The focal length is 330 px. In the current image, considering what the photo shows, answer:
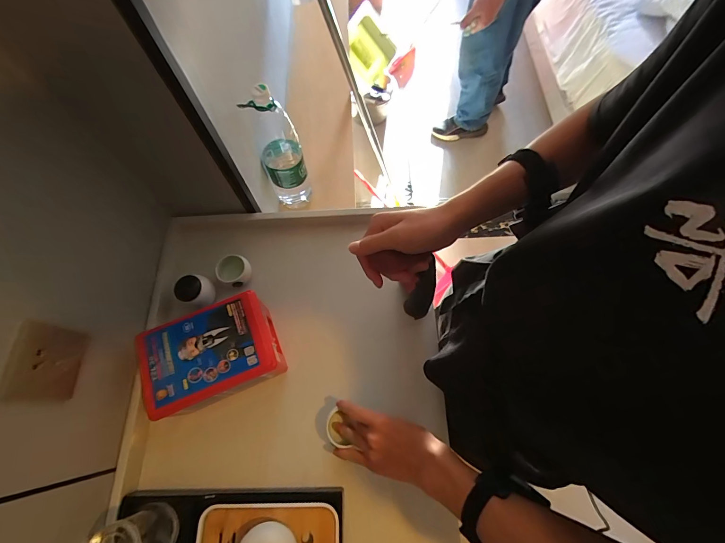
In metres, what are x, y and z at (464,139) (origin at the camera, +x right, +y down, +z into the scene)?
(0.555, -0.723, 1.825)

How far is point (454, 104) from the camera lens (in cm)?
177.3

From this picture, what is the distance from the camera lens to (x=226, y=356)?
1.658ft

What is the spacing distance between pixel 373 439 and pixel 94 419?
448 millimetres

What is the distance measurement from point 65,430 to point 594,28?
1.990m

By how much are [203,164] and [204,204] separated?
107 mm

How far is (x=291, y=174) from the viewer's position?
751 millimetres

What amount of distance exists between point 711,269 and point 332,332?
709 mm

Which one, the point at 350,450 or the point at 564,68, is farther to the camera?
the point at 564,68

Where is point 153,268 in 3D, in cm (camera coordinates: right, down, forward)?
(-44.3, -0.6, 71.1)

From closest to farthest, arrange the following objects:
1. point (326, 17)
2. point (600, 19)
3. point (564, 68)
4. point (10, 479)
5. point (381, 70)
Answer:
1. point (10, 479)
2. point (326, 17)
3. point (600, 19)
4. point (564, 68)
5. point (381, 70)

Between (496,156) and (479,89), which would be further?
(496,156)

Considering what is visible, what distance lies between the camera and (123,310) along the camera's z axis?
2.438 ft

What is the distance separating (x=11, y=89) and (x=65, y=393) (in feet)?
1.264

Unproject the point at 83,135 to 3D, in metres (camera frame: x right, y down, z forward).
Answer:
(-0.400, -0.196, 0.481)

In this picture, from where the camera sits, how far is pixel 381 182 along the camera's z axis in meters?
1.679

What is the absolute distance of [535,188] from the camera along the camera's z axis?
40.0 cm

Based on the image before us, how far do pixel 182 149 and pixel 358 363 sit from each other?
1.912 feet

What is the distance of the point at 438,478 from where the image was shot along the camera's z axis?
40.8cm

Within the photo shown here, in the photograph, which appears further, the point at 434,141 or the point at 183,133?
the point at 434,141

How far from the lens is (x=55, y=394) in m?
0.412

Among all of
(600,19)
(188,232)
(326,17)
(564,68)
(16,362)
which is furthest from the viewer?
(564,68)

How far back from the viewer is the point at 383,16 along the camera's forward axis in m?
2.272
